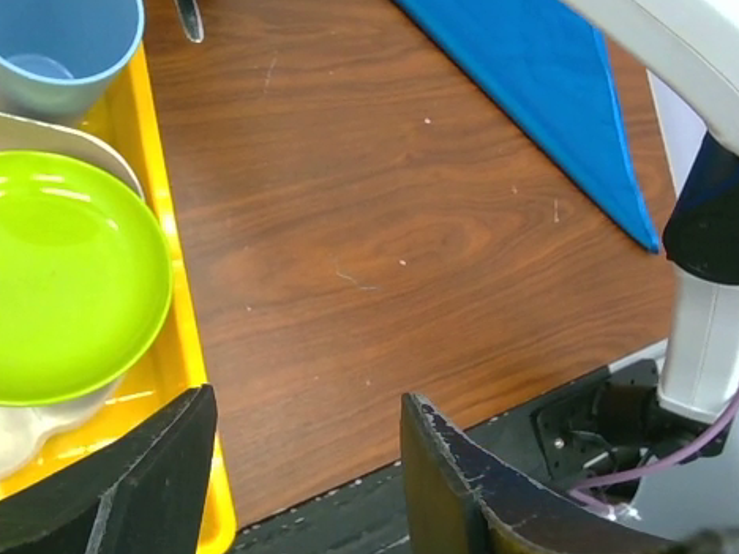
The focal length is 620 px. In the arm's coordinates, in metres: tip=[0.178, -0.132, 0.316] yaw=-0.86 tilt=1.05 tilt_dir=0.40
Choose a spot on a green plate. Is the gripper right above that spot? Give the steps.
Green plate: pixel (19, 265)
Going straight down, the gripper lands at: (119, 388)
Gap right in the picture ≈ -0.060 m
Gap up in the picture ≈ 0.067 m
Picture right, in the arm's axes = (cos(yaw), sin(yaw)) = (cos(-0.86), sin(-0.86)) = (0.652, -0.758)
Picture up, in the arm's axes = (-sin(yaw), cos(yaw)) = (0.758, 0.652)
Move = gap right × picture right + gap up × picture up = -0.060 × (0.652, -0.758) + 0.067 × (0.758, 0.652) = (0.012, 0.089) m
Target = tip + move = (0.178, -0.132) + (0.012, 0.089) = (0.190, -0.043) m
Distance to move = √(0.012² + 0.089²) = 0.090 m
Lined up (within 0.02 m)? 0.090 ≥ 0.02, so no
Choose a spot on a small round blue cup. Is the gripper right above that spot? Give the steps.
Small round blue cup: pixel (48, 2)
Going straight down, the gripper lands at: (119, 388)
Gap right in the picture ≈ -0.055 m
Gap up in the picture ≈ 0.228 m
Picture right, in the arm's axes = (cos(yaw), sin(yaw)) = (cos(-0.86), sin(-0.86)) = (0.652, -0.758)
Picture up, in the arm's axes = (-sin(yaw), cos(yaw)) = (0.758, 0.652)
Move = gap right × picture right + gap up × picture up = -0.055 × (0.652, -0.758) + 0.228 × (0.758, 0.652) = (0.137, 0.190) m
Target = tip + move = (0.178, -0.132) + (0.137, 0.190) = (0.315, 0.058) m
Distance to move = √(0.137² + 0.190²) = 0.234 m
Lined up (within 0.02 m)? 0.234 ≥ 0.02, so no
